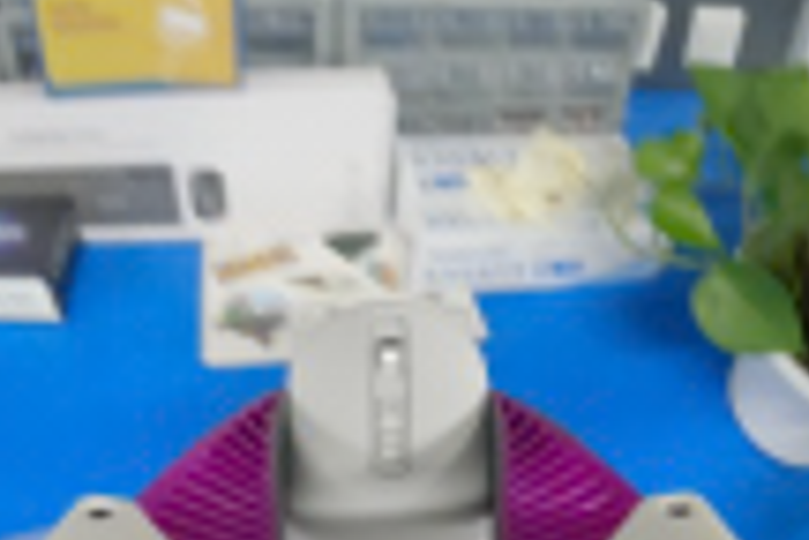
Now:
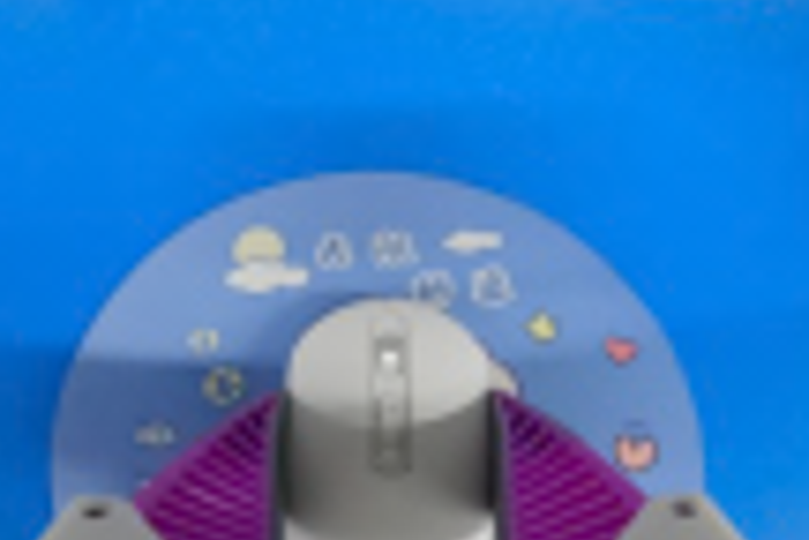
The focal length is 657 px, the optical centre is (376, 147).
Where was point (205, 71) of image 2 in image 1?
[4, 442]
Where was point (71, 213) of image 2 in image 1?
out of view
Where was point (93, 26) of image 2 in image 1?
out of view
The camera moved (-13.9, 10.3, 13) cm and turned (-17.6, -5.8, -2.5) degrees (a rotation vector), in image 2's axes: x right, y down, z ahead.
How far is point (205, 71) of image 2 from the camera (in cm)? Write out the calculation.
Match in image 1: (4, 442)
Lens distortion: too large to triangulate
Estimated depth ≈ 29.3 cm
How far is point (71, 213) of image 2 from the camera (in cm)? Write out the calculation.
Match in image 1: out of view, so can't triangulate
Estimated depth ≈ 24.5 cm
